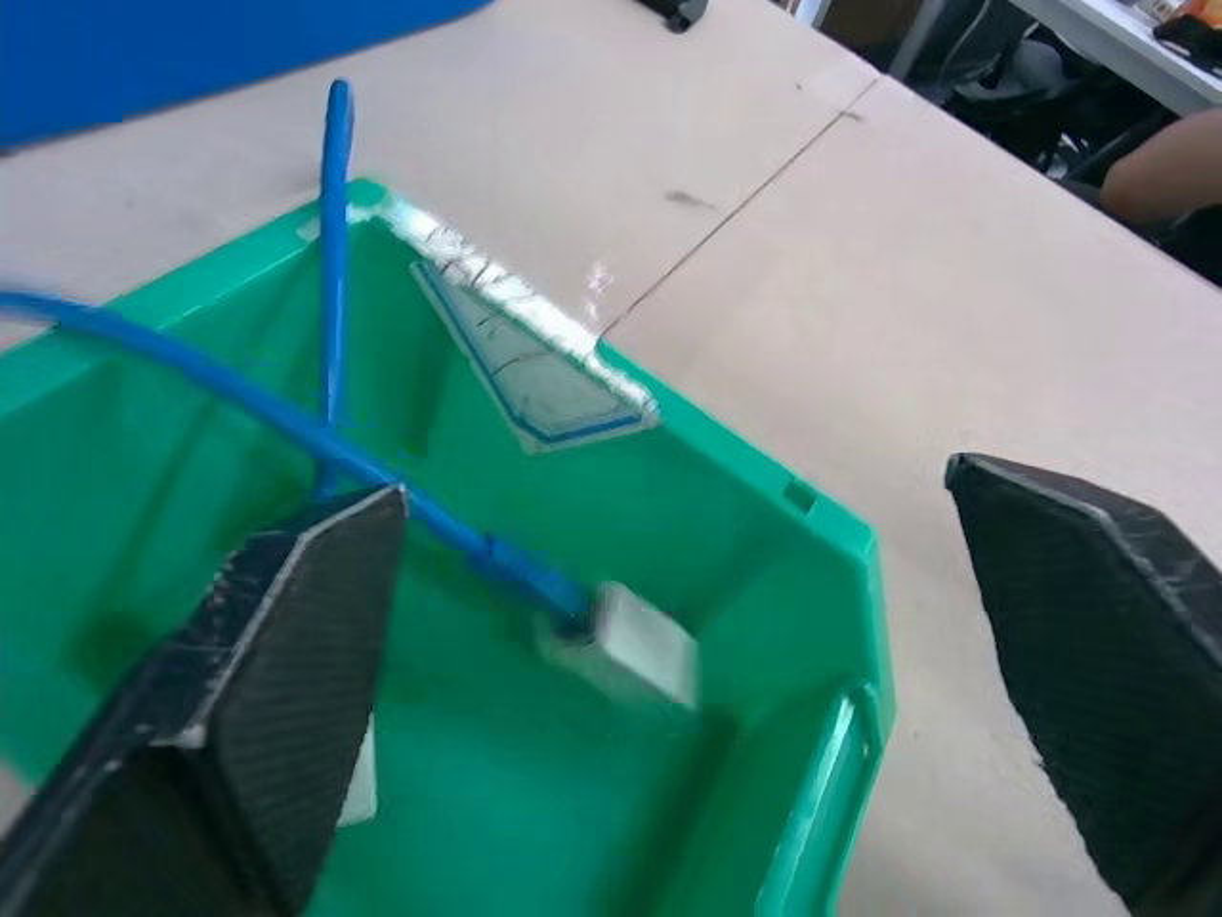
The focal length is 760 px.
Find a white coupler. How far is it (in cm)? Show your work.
Location: (642, 650)
Opposite edges: (598, 689), (653, 606)
Size in pixels = sqrt((653 - 598)^2 + (689 - 606)^2) = 100 px
Real size ≈ 2.6 cm
Depth = focal length * real size / size in pixels = 760 * 2.6 / 100 = 19.8 cm
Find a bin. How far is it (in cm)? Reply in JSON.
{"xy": [841, 629], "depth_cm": 16.4}
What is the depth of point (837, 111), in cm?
48.9
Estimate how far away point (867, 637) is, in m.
0.162
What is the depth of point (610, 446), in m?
0.173
